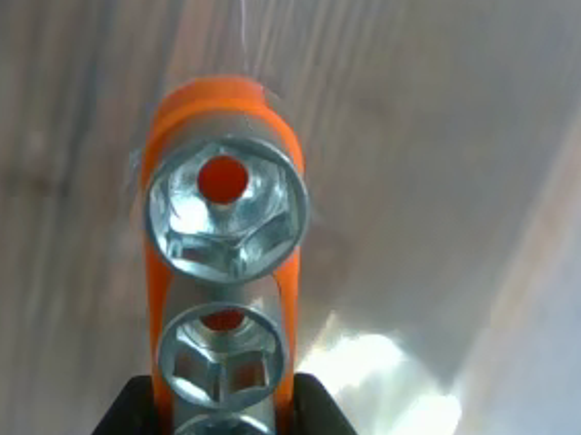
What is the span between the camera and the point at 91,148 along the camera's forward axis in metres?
0.122

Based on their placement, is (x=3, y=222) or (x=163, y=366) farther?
(x=3, y=222)

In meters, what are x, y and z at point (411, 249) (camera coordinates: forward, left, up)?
(0.145, -0.025, -0.006)

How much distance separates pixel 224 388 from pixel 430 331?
8.6cm

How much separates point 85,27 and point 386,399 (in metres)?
0.106

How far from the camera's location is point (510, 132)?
0.138 meters

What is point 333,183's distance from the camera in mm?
135

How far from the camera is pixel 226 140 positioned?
70mm

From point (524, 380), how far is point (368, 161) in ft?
0.233

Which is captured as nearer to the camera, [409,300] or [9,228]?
[9,228]

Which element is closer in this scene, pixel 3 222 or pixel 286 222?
pixel 286 222

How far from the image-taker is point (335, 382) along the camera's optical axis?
0.510 ft

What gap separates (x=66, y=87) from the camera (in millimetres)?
117

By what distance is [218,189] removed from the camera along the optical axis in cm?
7.3

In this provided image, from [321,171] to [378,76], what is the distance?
21 millimetres

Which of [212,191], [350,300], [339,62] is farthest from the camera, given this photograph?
[350,300]

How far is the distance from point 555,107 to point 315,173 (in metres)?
0.050

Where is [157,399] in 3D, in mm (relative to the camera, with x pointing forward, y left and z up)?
(83, 17, -22)

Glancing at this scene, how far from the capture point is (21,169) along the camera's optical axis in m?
0.121

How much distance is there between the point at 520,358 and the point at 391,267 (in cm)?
4.2

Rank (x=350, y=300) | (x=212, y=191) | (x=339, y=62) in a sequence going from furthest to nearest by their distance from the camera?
(x=350, y=300) > (x=339, y=62) > (x=212, y=191)

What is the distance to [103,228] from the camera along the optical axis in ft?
0.424

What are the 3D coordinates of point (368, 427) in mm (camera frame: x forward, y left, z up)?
(163, -18, -49)
